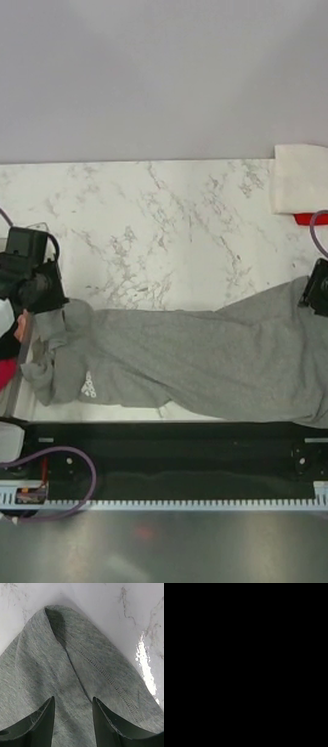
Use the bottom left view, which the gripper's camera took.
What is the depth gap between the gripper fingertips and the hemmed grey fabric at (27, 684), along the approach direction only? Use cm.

1.8 centimetres

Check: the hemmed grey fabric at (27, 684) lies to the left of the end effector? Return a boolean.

true

